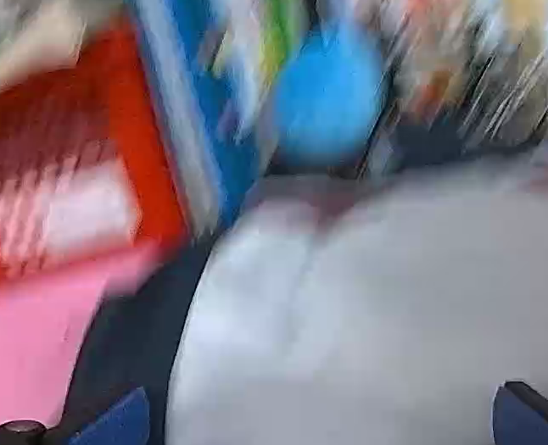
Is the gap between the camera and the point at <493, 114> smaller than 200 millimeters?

no

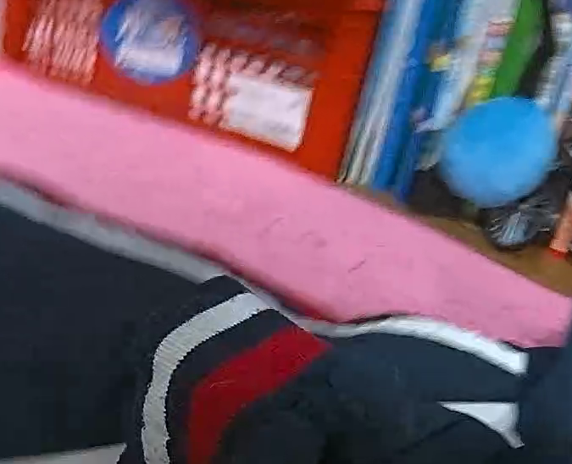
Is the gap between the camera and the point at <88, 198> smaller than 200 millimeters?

no

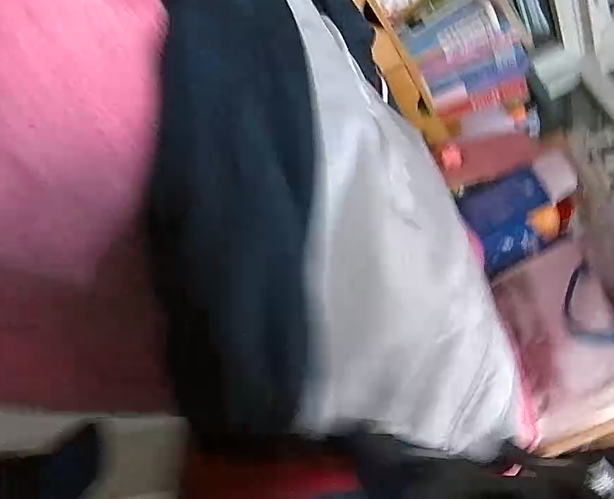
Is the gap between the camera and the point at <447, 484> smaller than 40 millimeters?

no

